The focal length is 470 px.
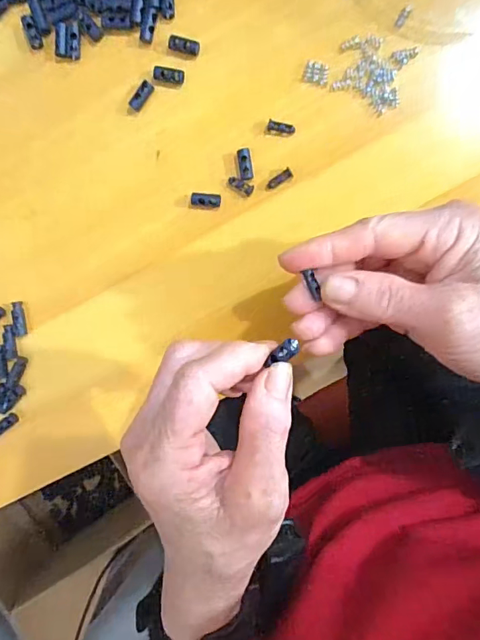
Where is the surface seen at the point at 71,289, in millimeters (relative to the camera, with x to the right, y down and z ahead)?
(-115, -21, 318)

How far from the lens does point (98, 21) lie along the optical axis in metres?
0.29

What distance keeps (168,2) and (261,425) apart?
25.7cm

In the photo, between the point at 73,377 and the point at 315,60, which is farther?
the point at 73,377

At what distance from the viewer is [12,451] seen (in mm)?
334

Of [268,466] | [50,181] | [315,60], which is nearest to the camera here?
[268,466]

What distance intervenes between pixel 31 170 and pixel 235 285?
0.513ft

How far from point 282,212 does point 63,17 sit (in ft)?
0.60

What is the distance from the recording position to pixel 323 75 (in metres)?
0.28

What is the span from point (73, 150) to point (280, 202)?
140 millimetres

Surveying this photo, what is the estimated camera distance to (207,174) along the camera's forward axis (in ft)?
0.96

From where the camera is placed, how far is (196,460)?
0.624 ft

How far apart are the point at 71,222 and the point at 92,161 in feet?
0.14

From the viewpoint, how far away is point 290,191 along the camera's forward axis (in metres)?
0.29

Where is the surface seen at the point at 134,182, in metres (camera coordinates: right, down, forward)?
(-0.069, -0.090, 0.304)

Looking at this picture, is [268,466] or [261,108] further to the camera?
[261,108]

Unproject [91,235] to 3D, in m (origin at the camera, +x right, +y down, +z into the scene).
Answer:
(-0.100, -0.057, 0.314)

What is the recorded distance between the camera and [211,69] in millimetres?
288

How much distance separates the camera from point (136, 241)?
1.018ft

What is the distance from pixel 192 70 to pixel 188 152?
0.161ft

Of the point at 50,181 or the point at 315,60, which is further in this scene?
the point at 50,181

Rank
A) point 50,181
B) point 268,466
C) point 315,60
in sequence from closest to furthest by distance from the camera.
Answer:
point 268,466
point 315,60
point 50,181

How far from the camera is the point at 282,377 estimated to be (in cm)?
20.9
